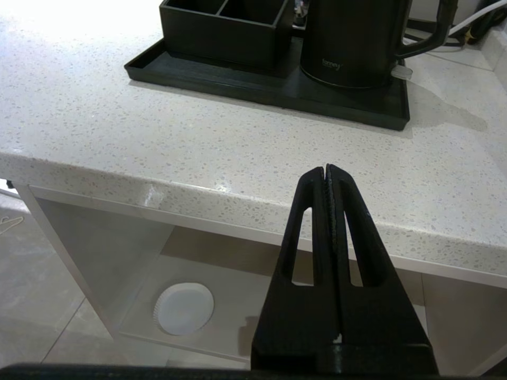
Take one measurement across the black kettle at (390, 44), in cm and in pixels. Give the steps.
Physical size ≈ 17.9 cm
Edge pixels: (303, 44), (442, 44)
Apparent size = 442 − 303 = 139 px
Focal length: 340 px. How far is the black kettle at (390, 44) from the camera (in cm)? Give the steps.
Depth = focal length × physical size / apparent size = 340 × 17.9 / 139 = 43.8 cm
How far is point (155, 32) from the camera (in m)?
0.53
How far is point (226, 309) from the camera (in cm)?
65.1
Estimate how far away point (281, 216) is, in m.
0.30
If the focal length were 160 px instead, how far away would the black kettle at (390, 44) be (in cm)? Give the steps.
Depth = focal length × physical size / apparent size = 160 × 17.9 / 139 = 20.6 cm
